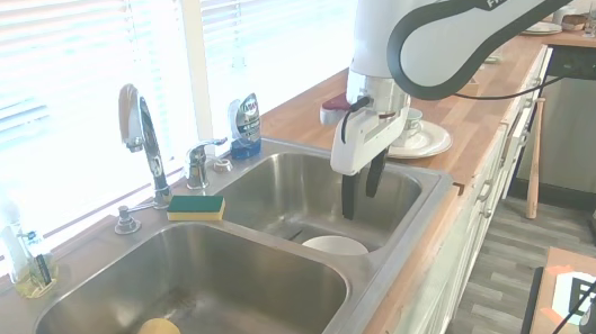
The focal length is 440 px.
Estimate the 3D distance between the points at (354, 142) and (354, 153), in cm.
1.6
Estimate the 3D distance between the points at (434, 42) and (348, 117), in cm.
14.8
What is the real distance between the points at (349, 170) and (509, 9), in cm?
25.9
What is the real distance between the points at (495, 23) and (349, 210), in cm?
33.4
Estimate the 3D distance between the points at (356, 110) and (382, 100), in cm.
4.5
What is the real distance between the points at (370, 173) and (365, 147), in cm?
13.3
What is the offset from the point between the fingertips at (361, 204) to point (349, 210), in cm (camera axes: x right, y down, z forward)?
-2.6, 1.3, -4.2
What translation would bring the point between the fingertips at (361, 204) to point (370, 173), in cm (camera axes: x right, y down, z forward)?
1.7, -5.2, 0.9
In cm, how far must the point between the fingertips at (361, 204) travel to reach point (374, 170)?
6.2
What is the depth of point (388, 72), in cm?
58.9
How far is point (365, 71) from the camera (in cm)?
59.7
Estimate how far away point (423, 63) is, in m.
0.475
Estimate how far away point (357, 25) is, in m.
0.582
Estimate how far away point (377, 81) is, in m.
0.595
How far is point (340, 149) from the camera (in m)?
0.607
